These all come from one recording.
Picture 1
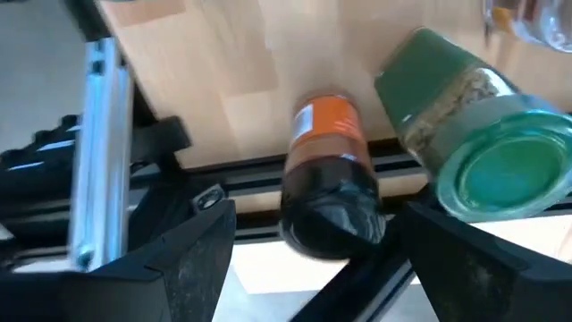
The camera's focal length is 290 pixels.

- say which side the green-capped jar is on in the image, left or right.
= right
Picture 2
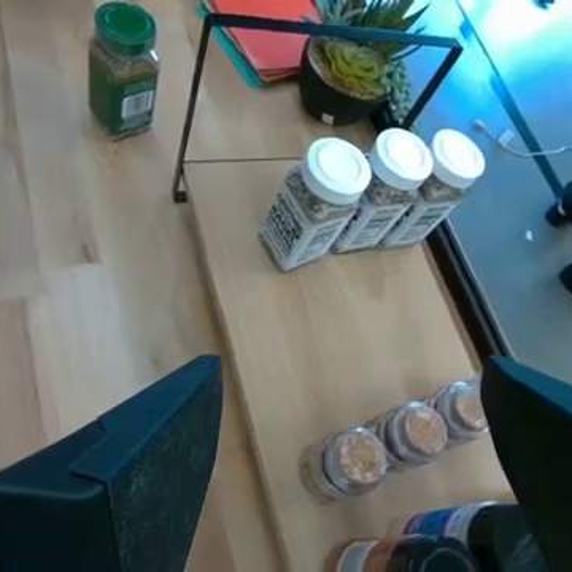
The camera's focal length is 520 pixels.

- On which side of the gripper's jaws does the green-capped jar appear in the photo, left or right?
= left
